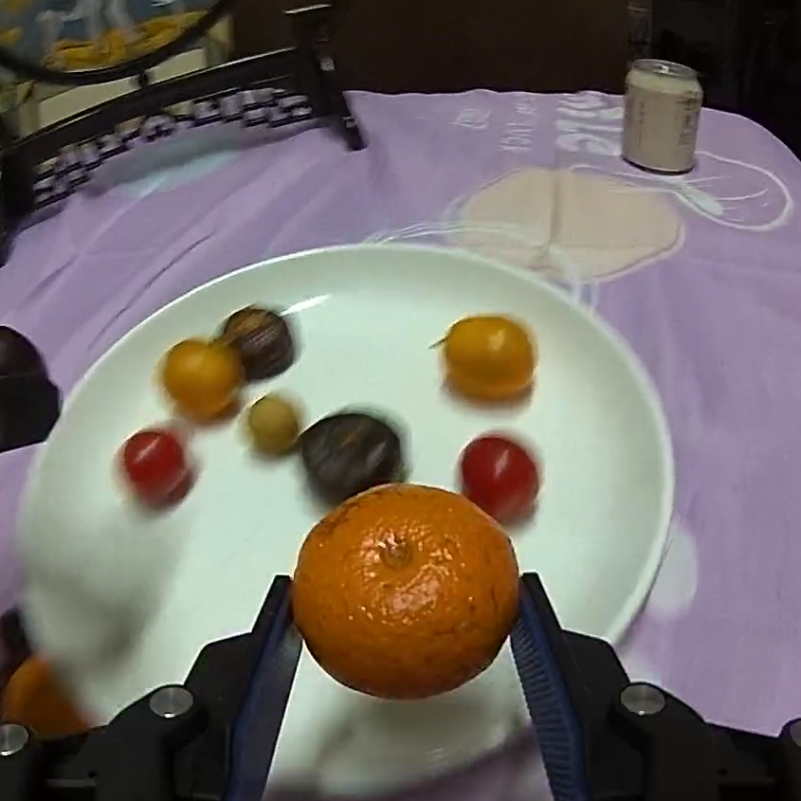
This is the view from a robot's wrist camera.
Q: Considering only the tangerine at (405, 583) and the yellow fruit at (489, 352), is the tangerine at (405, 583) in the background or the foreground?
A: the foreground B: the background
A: A
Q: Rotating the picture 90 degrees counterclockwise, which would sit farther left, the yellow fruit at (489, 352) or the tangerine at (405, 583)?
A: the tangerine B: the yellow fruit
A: B
